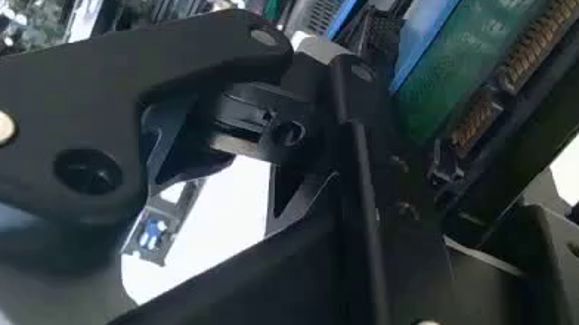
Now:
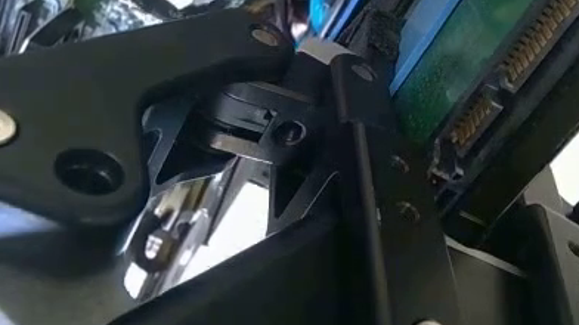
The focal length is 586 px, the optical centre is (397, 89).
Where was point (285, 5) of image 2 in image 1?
out of view
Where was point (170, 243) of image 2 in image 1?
hidden
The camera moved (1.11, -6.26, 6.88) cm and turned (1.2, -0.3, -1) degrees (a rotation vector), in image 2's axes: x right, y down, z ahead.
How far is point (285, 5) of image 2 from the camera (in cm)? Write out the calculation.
In image 1: out of view, so can't triangulate
Estimated depth ≈ 27.6 cm
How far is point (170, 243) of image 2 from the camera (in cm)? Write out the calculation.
In image 1: hidden, so can't triangulate
Estimated depth ≈ 38.5 cm
